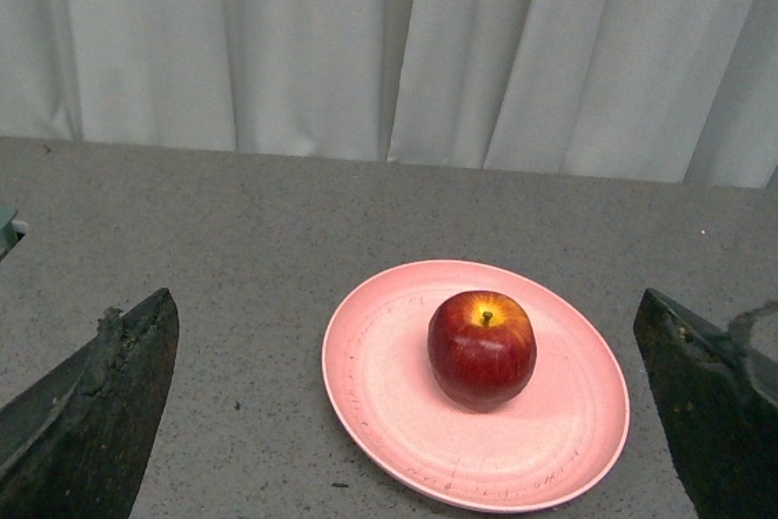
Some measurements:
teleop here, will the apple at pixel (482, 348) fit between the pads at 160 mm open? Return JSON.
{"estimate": true}
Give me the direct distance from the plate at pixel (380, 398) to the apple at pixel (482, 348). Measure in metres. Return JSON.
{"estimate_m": 0.09}
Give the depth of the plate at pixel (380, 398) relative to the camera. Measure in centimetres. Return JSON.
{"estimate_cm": 40}
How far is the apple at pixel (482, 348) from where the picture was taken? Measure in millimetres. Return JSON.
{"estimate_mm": 367}
